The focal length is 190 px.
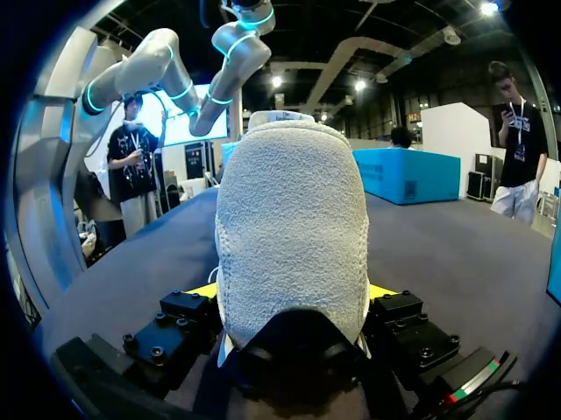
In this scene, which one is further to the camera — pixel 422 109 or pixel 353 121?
pixel 353 121

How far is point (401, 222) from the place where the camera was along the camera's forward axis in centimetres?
30.0

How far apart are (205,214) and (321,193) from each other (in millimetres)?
419

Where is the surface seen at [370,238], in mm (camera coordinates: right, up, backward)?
(115, -34, -254)

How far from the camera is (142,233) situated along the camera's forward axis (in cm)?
31.3

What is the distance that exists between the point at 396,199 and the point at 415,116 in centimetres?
653.6

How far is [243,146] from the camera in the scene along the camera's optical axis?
0.242ft

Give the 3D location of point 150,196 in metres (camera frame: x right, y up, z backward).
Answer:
(-1.219, 0.161, -1.233)

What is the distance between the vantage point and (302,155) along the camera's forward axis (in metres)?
0.07

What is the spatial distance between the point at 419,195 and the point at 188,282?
521 mm

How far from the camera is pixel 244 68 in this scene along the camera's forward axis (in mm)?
381

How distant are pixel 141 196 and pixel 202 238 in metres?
1.39

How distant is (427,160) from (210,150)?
4846 mm

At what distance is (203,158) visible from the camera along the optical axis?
14.088 feet

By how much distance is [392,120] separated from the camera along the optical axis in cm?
538.8

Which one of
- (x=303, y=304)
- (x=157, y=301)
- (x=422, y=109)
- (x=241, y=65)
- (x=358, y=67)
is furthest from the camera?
(x=358, y=67)

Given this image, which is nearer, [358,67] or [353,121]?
[358,67]

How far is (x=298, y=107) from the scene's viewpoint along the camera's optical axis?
6489 mm

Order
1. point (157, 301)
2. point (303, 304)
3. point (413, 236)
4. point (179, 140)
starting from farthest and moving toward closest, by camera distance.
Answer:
point (179, 140) > point (413, 236) > point (157, 301) > point (303, 304)

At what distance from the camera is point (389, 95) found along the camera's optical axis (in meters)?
5.08

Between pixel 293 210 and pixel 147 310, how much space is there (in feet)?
0.57

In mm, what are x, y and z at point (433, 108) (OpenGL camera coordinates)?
(4025, 3067, -3425)

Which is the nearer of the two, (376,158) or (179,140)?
(376,158)
